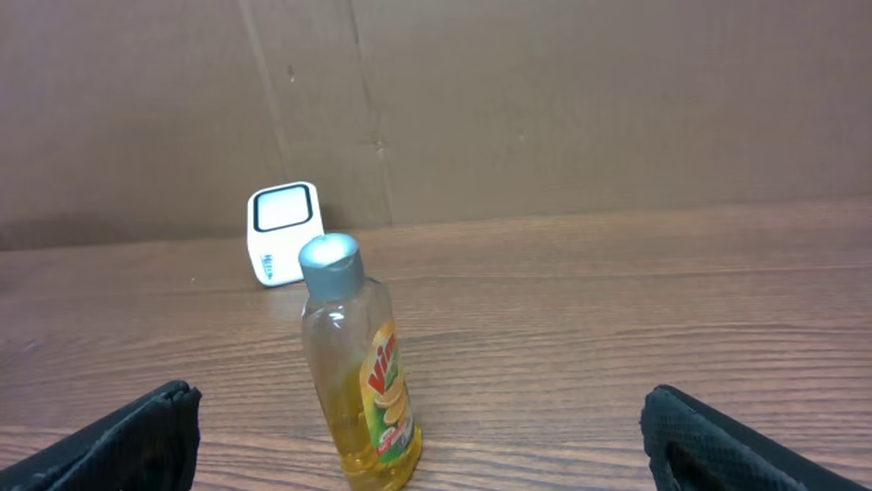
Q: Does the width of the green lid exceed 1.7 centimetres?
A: yes
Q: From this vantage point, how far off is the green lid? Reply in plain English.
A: The camera is 21.6 centimetres from the green lid.
